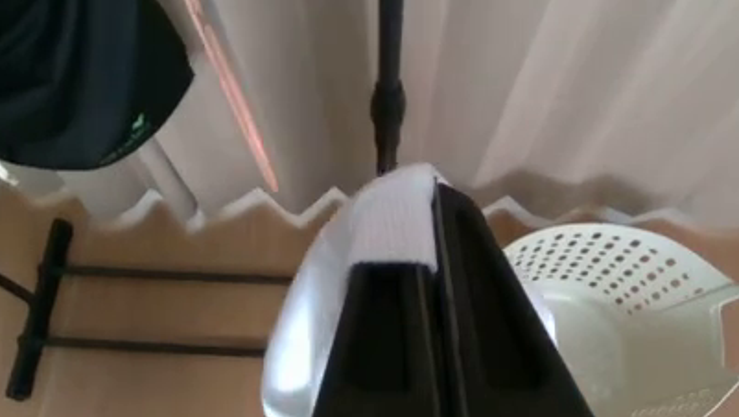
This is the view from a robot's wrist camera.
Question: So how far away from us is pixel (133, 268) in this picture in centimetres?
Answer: 140.8

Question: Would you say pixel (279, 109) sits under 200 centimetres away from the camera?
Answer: Yep.

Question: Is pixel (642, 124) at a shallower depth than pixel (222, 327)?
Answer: Yep.

